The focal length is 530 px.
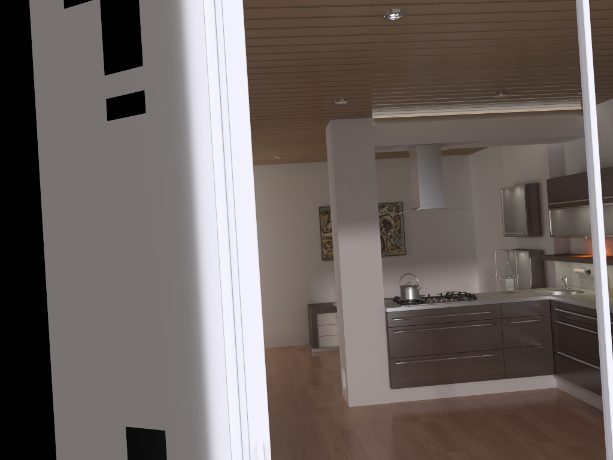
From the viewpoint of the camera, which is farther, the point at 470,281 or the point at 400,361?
the point at 470,281

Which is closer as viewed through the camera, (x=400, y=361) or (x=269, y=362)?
(x=400, y=361)

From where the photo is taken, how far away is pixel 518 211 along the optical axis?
20.0ft

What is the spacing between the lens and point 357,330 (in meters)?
4.99

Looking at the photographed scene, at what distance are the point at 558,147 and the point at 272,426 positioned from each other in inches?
162

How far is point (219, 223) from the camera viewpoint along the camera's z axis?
148 centimetres

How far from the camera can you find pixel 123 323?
57.1 inches

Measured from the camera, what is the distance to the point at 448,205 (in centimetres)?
810

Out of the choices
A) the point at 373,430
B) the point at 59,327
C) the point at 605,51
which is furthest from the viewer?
the point at 373,430

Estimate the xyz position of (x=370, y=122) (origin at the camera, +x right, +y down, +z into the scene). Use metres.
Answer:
(0.61, -1.02, 5.03)

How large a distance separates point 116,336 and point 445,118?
434 cm

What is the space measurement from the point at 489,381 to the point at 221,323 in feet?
14.1

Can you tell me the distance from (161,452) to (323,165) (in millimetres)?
6712

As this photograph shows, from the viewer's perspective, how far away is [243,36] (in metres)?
1.52

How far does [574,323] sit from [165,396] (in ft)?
14.0

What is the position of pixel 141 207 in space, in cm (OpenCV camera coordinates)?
(-45, -6, 146)

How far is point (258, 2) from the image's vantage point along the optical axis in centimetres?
240

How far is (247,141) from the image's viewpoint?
59.6 inches

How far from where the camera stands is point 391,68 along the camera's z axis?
11.5 ft

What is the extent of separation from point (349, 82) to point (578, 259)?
2896 millimetres

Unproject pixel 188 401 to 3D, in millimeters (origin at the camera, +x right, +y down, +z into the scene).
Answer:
(-325, 470, 1461)

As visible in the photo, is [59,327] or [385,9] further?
[385,9]

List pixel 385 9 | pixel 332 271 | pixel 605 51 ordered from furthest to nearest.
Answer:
1. pixel 332 271
2. pixel 605 51
3. pixel 385 9
